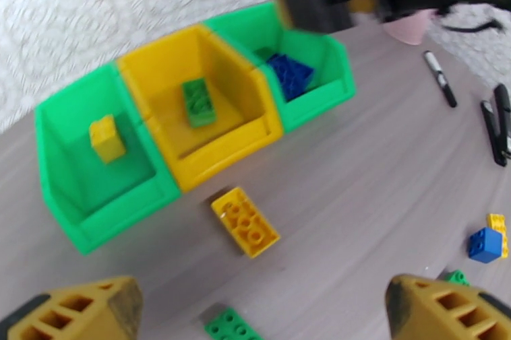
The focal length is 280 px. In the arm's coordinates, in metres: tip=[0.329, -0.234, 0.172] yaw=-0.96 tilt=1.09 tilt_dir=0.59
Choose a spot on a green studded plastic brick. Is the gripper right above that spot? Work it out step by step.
Green studded plastic brick: pixel (238, 339)
Where the gripper would land: (250, 318)
Error right in the image ≈ -0.011 m
Error up in the image ≈ -0.021 m
Image right, in the arm's axes = (cos(yaw), sin(yaw)) = (cos(-0.96), sin(-0.96)) = (0.574, -0.819)
Image up, in the arm's axes = (-sin(yaw), cos(yaw)) = (0.819, 0.574)
Move = error right × image right + error up × image up = -0.011 × (0.574, -0.819) + (-0.021) × (0.819, 0.574) = (-0.024, -0.003) m
Goal = tip + move = (0.329, -0.234) + (-0.024, -0.003) = (0.305, -0.237) m
Length of the move = √((-0.024)² + (-0.003)²) = 0.024 m
Lined up (within 0.02 m)? 0.024 ≥ 0.02, so no
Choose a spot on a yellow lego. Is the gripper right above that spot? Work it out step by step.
Yellow lego: pixel (240, 215)
Where the gripper would land: (250, 318)
Error right in the image ≈ -0.010 m
Error up in the image ≈ 0.095 m
Image right, in the arm's axes = (cos(yaw), sin(yaw)) = (cos(-0.96), sin(-0.96)) = (0.574, -0.819)
Image up, in the arm's axes = (-sin(yaw), cos(yaw)) = (0.819, 0.574)
Move = error right × image right + error up × image up = -0.010 × (0.574, -0.819) + 0.095 × (0.819, 0.574) = (0.072, 0.063) m
Goal = tip + move = (0.329, -0.234) + (0.072, 0.063) = (0.401, -0.171) m
Length of the move = √(0.072² + 0.063²) = 0.096 m
Lined up (within 0.02 m)? 0.096 ≥ 0.02, so no
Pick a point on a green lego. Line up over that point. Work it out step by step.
Green lego: pixel (198, 106)
Where the gripper would land: (250, 318)
Error right in the image ≈ -0.063 m
Error up in the image ≈ 0.224 m
Image right, in the arm's axes = (cos(yaw), sin(yaw)) = (cos(-0.96), sin(-0.96)) = (0.574, -0.819)
Image up, in the arm's axes = (-sin(yaw), cos(yaw)) = (0.819, 0.574)
Move = error right × image right + error up × image up = -0.063 × (0.574, -0.819) + 0.224 × (0.819, 0.574) = (0.147, 0.180) m
Goal = tip + move = (0.329, -0.234) + (0.147, 0.180) = (0.476, -0.054) m
Length of the move = √(0.147² + 0.180²) = 0.232 m
Lined up before the move (within 0.02 m)? 0.232 ≥ 0.02, so no
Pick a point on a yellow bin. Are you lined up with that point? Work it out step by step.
Yellow bin: pixel (191, 53)
Where the gripper would land: (250, 318)
Error right in the image ≈ -0.084 m
Error up in the image ≈ 0.303 m
Image right, in the arm's axes = (cos(yaw), sin(yaw)) = (cos(-0.96), sin(-0.96)) = (0.574, -0.819)
Image up, in the arm's axes = (-sin(yaw), cos(yaw)) = (0.819, 0.574)
Move = error right × image right + error up × image up = -0.084 × (0.574, -0.819) + 0.303 × (0.819, 0.574) = (0.200, 0.243) m
Goal = tip + move = (0.329, -0.234) + (0.200, 0.243) = (0.529, 0.009) m
Length of the move = √(0.200² + 0.243²) = 0.315 m
Lined up (within 0.02 m)? 0.315 ≥ 0.02, so no
